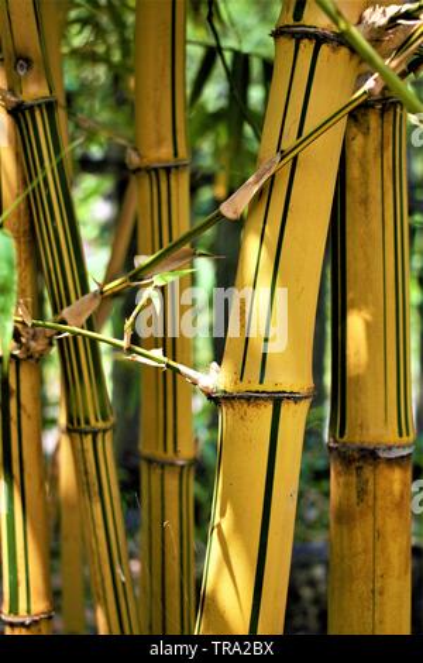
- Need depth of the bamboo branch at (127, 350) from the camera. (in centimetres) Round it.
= 126
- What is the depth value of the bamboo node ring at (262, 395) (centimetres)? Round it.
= 125
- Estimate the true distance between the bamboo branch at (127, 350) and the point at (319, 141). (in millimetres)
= 218
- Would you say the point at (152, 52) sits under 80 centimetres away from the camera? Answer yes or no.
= no
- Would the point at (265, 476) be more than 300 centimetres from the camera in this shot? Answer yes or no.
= no
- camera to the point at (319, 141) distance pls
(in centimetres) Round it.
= 126
